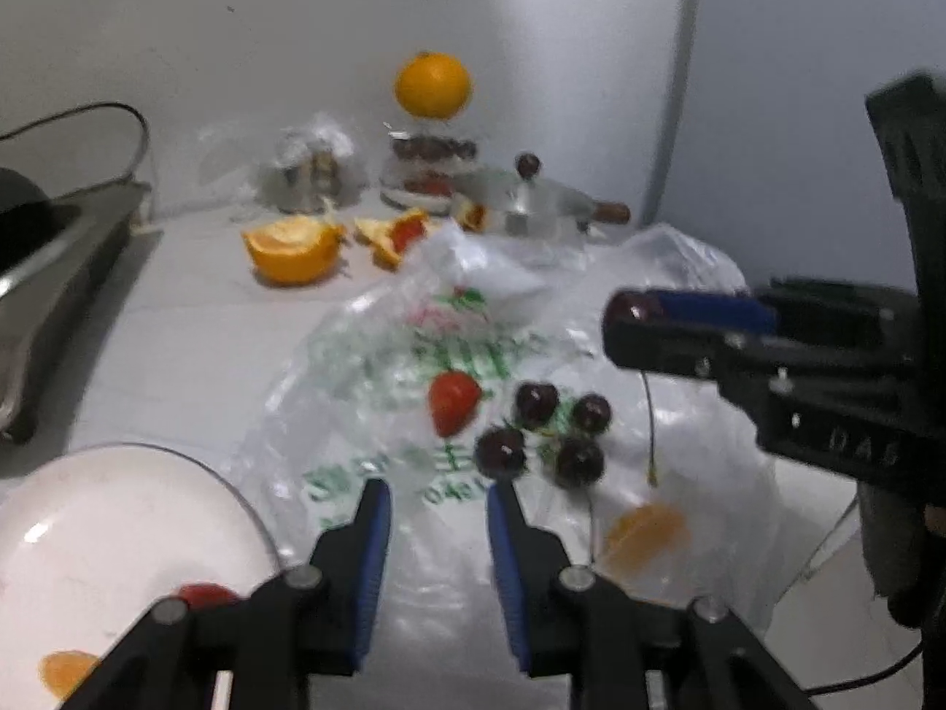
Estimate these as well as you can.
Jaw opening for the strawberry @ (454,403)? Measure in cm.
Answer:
Probably around 3.0 centimetres.
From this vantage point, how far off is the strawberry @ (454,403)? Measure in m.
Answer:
I'd say 0.249 metres.
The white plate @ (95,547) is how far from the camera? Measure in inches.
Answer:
Around 6.4 inches.
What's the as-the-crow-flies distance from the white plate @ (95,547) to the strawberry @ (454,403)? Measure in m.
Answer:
Best guess: 0.211 metres.
